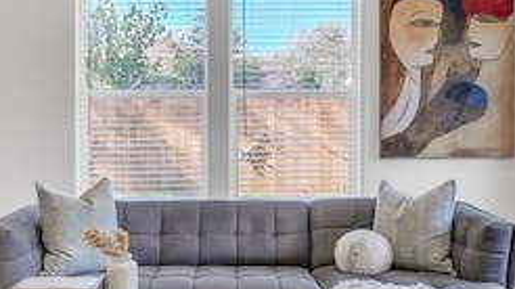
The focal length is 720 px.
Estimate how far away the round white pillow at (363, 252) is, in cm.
364.6
